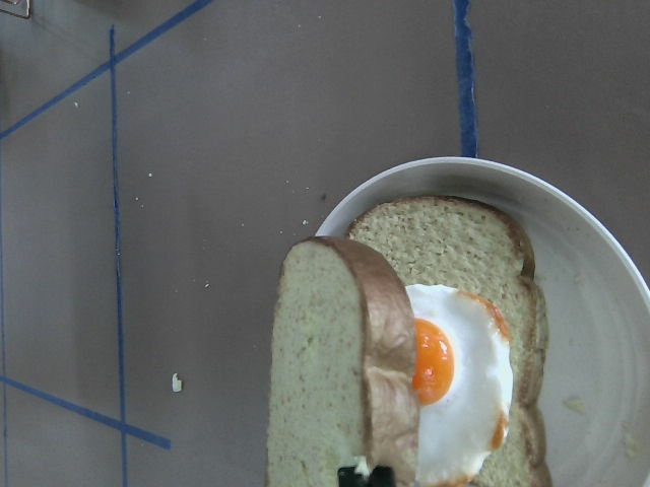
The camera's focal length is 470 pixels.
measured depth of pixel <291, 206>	0.343 m
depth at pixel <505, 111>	0.244 m
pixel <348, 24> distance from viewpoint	0.309 m
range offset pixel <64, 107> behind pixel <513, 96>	0.363 m
